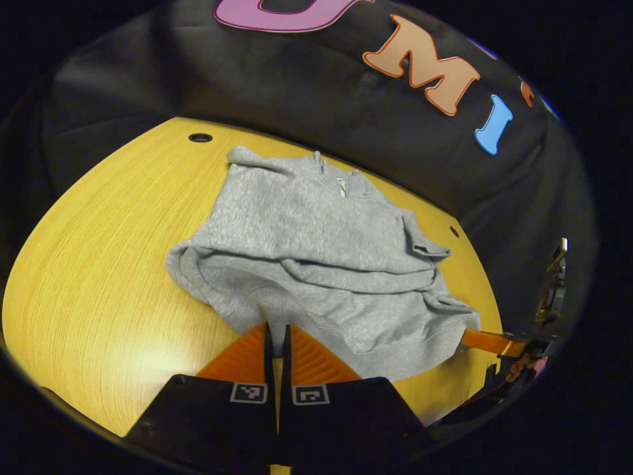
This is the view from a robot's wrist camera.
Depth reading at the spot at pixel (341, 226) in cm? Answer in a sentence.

In camera coordinates, the spot at pixel (341, 226) has a depth of 25.7 cm.

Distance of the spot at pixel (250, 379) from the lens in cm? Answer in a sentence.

From the lens, the spot at pixel (250, 379) is about 7.1 cm away.

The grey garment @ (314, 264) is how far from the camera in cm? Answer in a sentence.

In this image, the depth of the grey garment @ (314, 264) is roughly 23.2 cm.

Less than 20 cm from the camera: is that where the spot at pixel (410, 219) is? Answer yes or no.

No.

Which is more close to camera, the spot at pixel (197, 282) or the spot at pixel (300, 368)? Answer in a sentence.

Of the spot at pixel (197, 282) and the spot at pixel (300, 368), the one in front from the camera's view is the spot at pixel (300, 368).

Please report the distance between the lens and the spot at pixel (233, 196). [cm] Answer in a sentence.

The spot at pixel (233, 196) sits 23.4 cm from the camera.

